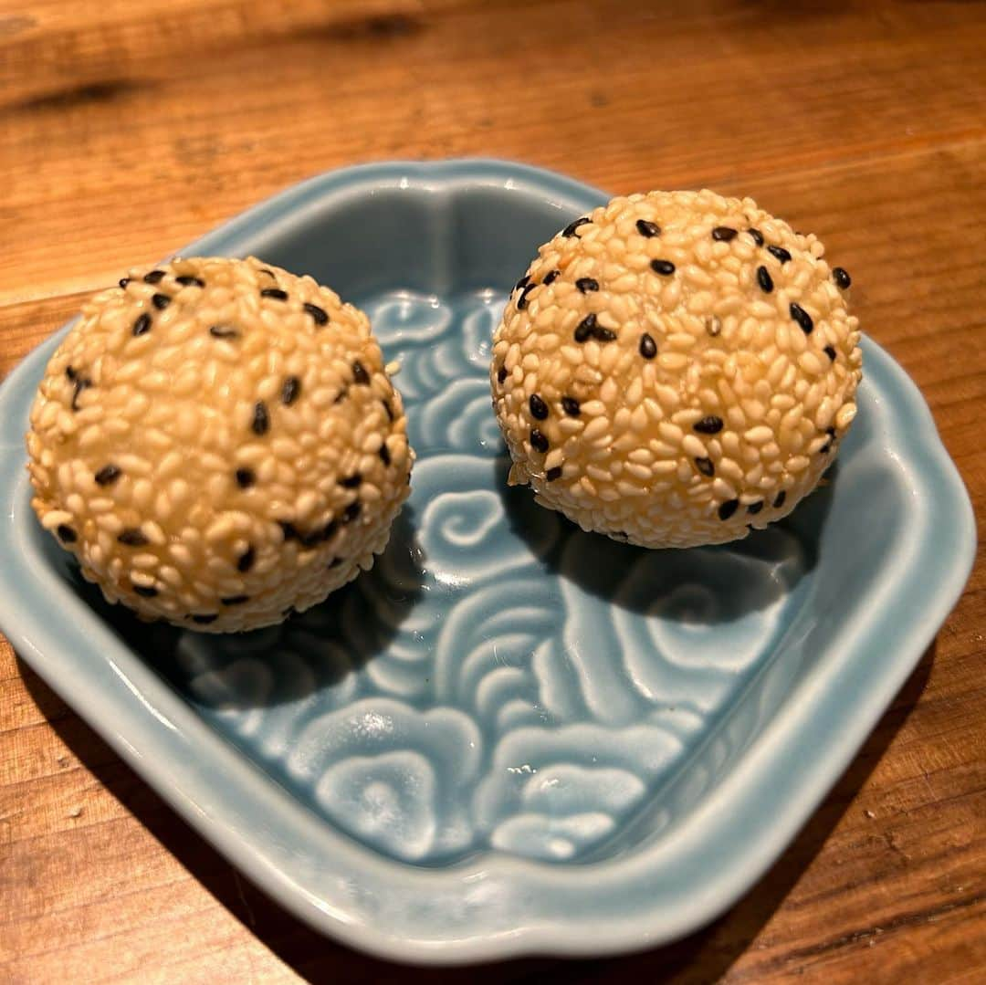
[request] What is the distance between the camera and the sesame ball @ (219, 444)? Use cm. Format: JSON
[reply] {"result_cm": 15.7}
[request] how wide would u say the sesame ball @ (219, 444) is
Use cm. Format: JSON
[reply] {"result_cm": 4.5}
